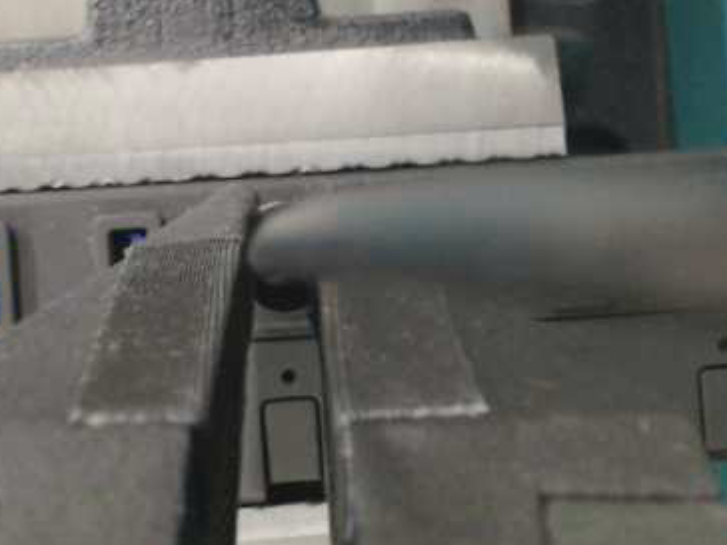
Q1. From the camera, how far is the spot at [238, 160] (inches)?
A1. 7.1 in

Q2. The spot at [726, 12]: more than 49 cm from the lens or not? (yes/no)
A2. no

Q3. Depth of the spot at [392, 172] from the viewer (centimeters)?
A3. 18.0 cm

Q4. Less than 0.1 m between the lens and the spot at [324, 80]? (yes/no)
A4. no

